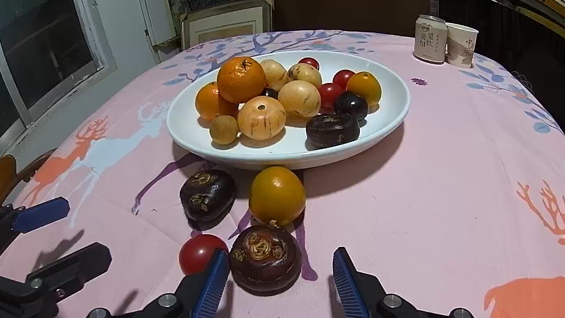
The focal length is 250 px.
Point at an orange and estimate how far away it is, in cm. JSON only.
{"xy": [240, 76], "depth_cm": 20.1}
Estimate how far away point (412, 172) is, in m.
0.184
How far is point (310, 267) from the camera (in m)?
0.145
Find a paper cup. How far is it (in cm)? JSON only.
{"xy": [462, 38], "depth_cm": 30.3}
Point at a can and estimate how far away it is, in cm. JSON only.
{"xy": [431, 36], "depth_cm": 32.7}
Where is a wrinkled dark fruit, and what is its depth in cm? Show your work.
Location: (264, 256)
Endpoints: (265, 225), (265, 295)
Span in the image = 295 - 225 = 70 px
Real span ~ 4.0 cm
Depth = focal length * real span / span in the image = 250 * 4.0 / 70 = 14.3 cm
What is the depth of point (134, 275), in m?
0.151
